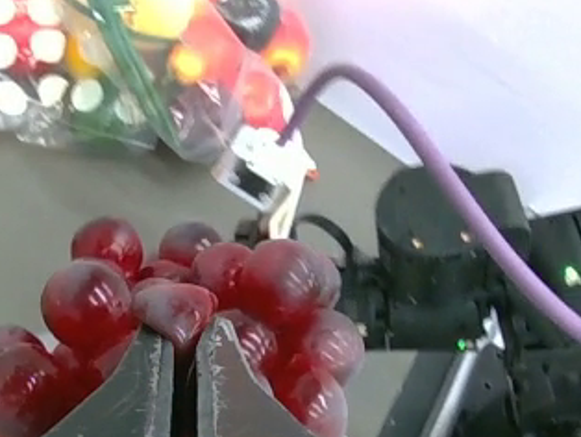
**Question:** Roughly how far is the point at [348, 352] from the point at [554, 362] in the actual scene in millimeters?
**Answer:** 274 mm

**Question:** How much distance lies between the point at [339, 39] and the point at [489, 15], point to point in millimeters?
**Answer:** 160 mm

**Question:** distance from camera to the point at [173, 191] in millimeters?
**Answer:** 653 mm

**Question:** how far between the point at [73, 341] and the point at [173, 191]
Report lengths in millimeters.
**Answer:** 513 mm

